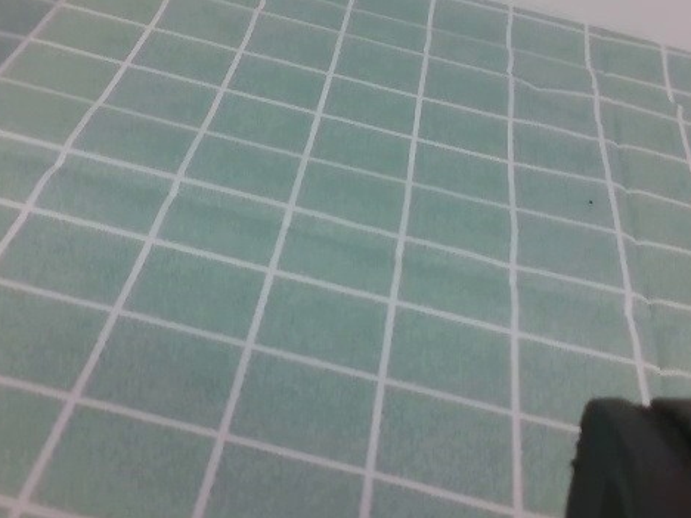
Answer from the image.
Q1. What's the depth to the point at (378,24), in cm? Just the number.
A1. 53.2

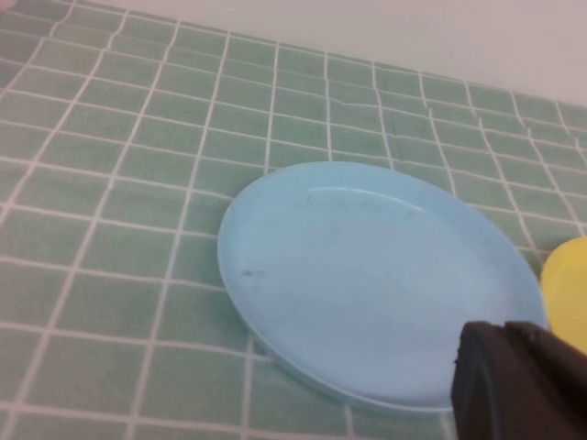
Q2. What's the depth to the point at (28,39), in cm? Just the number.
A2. 49.3

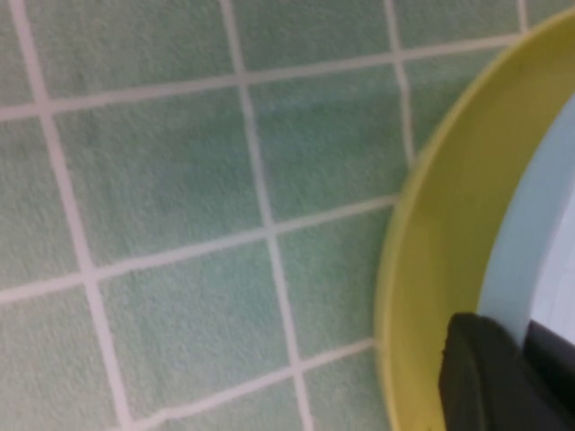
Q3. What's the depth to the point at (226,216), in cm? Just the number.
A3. 16.5

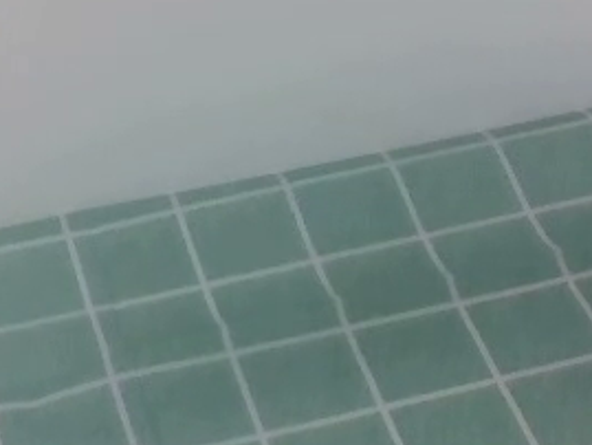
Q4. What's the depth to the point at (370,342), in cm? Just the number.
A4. 54.2

